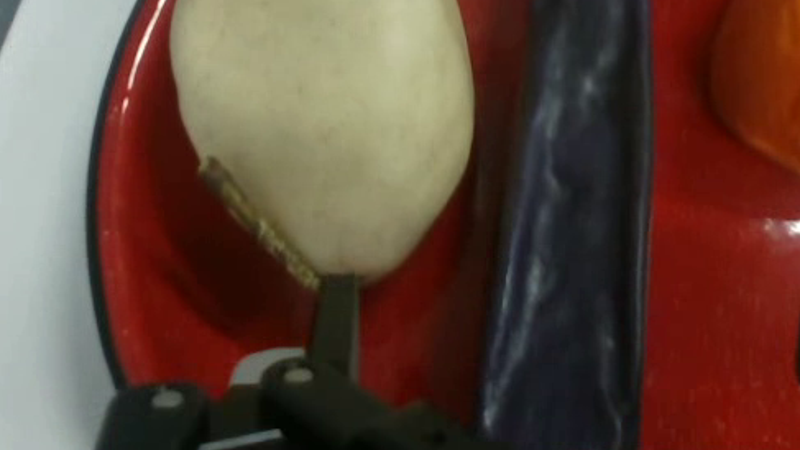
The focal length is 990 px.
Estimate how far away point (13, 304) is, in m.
0.257
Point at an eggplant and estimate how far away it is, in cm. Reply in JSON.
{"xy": [569, 294], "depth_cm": 20.4}
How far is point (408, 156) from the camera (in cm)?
20.8
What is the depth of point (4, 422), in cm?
24.6
